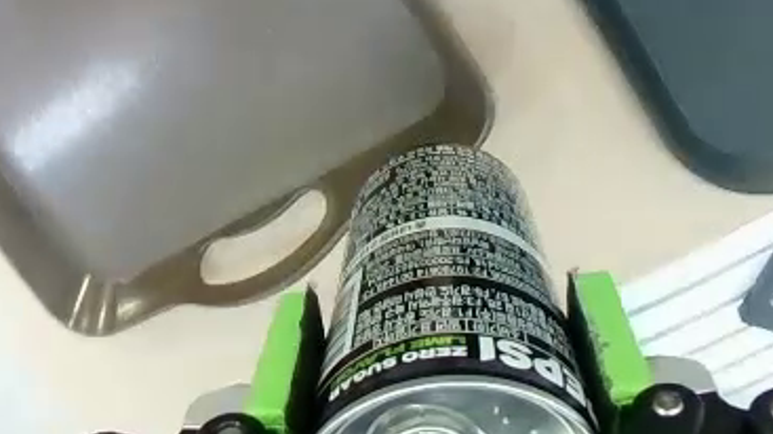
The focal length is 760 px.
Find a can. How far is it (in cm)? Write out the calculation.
Location: (437, 296)
Edges: (323, 360), (576, 360)
Size in pixels = 576 - 323 = 253 px
Physical size ≈ 4.2 cm
Depth = focal length × physical size / size in pixels = 760 × 4.2 / 253 = 12.6 cm
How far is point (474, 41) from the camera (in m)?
0.329
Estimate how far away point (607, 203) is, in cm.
35.0
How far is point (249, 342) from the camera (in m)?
0.418
